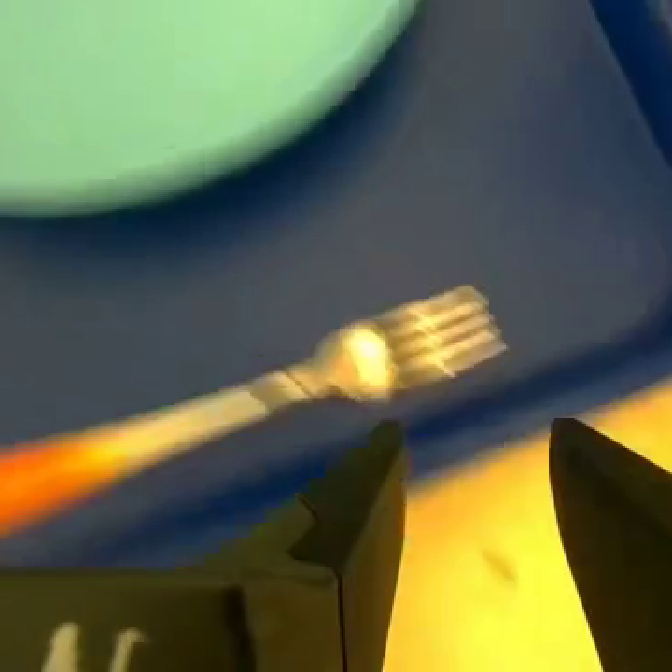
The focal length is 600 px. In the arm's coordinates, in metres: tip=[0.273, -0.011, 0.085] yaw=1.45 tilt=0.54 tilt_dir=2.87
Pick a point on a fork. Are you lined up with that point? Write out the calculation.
Fork: at (219, 402)
Spot straight below the gripper: (428, 442)
Gap right in the picture: about -0.068 m
Gap up in the picture: about 0.013 m
Picture right, in the arm's axes = (cos(yaw), sin(yaw)) = (cos(1.45), sin(1.45)) = (0.121, 0.993)
Picture up, in the arm's axes = (-sin(yaw), cos(yaw)) = (-0.993, 0.121)
Move = gap right * picture right + gap up * picture up = -0.068 * (0.121, 0.993) + 0.013 * (-0.993, 0.121) = (-0.021, -0.066) m
Target = tip + move = (0.273, -0.011) + (-0.021, -0.066) = (0.252, -0.077) m
Length of the move = sqrt((-0.021)^2 + (-0.066)^2) = 0.069 m
Lined up (within 0.02 m)? 0.069 >= 0.02, so no
